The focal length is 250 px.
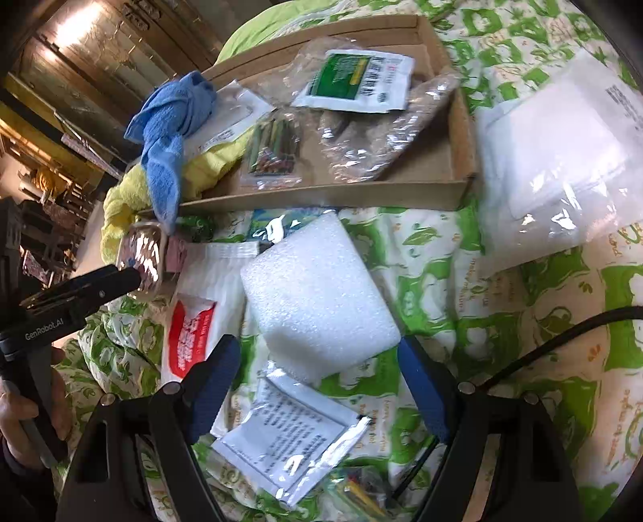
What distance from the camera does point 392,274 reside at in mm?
133

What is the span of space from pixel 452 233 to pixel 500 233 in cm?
2.9

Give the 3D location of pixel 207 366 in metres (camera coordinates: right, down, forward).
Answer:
(-0.042, 0.036, 0.082)

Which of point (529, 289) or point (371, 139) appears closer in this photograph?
point (529, 289)

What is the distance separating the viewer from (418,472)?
9.9 cm

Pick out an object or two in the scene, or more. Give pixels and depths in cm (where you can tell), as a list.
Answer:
- white foam block (318, 297): 12.8 cm
- large white bag (555, 161)
- red-and-white packet (193, 333): 14.7 cm
- pouch (144, 253): 17.6 cm
- printed foil packet (289, 438): 12.0 cm
- tray (322, 197): 14.1 cm

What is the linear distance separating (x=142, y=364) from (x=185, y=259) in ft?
0.364

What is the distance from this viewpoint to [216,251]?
0.576 ft

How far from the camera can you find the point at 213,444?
0.419 feet

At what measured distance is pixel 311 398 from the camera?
0.124 meters

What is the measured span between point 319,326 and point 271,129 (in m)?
0.139

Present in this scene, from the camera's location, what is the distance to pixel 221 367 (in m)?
0.086

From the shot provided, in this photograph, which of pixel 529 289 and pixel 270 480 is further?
pixel 270 480

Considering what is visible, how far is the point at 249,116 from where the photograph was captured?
0.623 feet

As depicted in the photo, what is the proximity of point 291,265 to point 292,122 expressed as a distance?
0.361ft

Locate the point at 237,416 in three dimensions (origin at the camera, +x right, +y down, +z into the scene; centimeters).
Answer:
(-5.3, 9.4, 13.5)

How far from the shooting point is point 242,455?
0.122 metres

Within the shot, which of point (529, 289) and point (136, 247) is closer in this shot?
point (529, 289)
